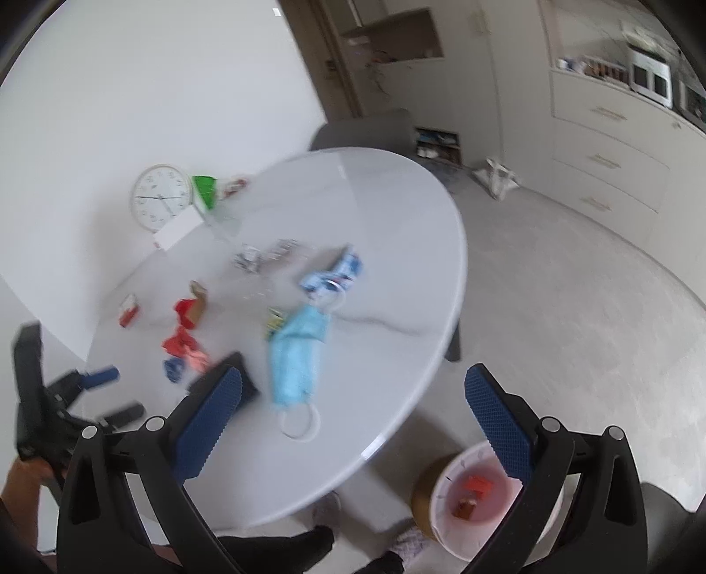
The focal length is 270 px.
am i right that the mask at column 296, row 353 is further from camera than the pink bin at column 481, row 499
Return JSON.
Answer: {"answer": false}
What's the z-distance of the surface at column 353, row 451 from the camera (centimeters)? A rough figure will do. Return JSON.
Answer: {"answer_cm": 27}
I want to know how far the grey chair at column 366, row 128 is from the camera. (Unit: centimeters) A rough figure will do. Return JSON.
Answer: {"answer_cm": 88}
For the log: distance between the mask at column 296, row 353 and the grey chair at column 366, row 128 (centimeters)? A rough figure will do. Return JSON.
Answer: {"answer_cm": 88}
